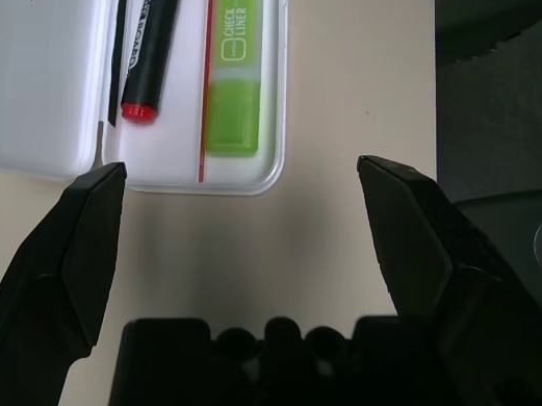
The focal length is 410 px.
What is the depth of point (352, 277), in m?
0.179
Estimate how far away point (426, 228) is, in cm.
8.5
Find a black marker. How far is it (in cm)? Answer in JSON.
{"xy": [143, 90], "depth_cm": 19.4}
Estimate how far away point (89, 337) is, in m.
0.089
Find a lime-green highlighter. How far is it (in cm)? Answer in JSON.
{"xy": [235, 73], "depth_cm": 19.2}
